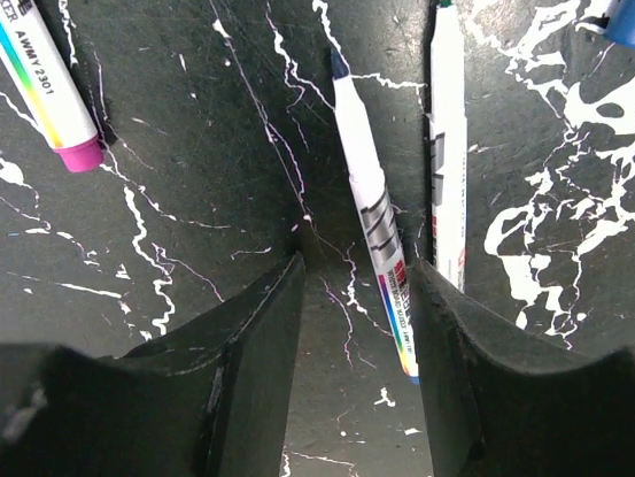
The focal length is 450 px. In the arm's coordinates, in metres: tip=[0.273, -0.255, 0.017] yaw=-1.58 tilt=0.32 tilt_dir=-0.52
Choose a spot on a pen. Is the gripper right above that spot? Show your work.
Pen: pixel (373, 206)
Spot straight below the gripper: (352, 257)
Offset right in the picture ≈ 0.005 m
Offset up in the picture ≈ 0.026 m
Picture right, in the arm's axes = (cos(yaw), sin(yaw)) = (cos(-1.58), sin(-1.58)) = (-0.009, -1.000)
Picture up, in the arm's axes = (-sin(yaw), cos(yaw)) = (1.000, -0.009)
Move = offset right × picture right + offset up × picture up = 0.005 × (-0.009, -1.000) + 0.026 × (1.000, -0.009) = (0.026, -0.005) m
Goal = tip + move = (0.273, -0.255) + (0.026, -0.005) = (0.299, -0.260) m
Length of the move = √(0.026² + (-0.005)²) = 0.026 m
Lined up (within 0.02 m)? 0.026 ≥ 0.02, so no
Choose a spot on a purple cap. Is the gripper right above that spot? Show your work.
Purple cap: pixel (83, 158)
Spot straight below the gripper: (352, 257)
Offset right in the picture ≈ -0.067 m
Offset up in the picture ≈ 0.047 m
Picture right, in the arm's axes = (cos(yaw), sin(yaw)) = (cos(-1.58), sin(-1.58)) = (-0.009, -1.000)
Picture up, in the arm's axes = (-sin(yaw), cos(yaw)) = (1.000, -0.009)
Move = offset right × picture right + offset up × picture up = -0.067 × (-0.009, -1.000) + 0.047 × (1.000, -0.009) = (0.048, 0.067) m
Goal = tip + move = (0.273, -0.255) + (0.048, 0.067) = (0.321, -0.188) m
Length of the move = √(0.048² + 0.067²) = 0.082 m
Lined up (within 0.02 m)? 0.082 ≥ 0.02, so no
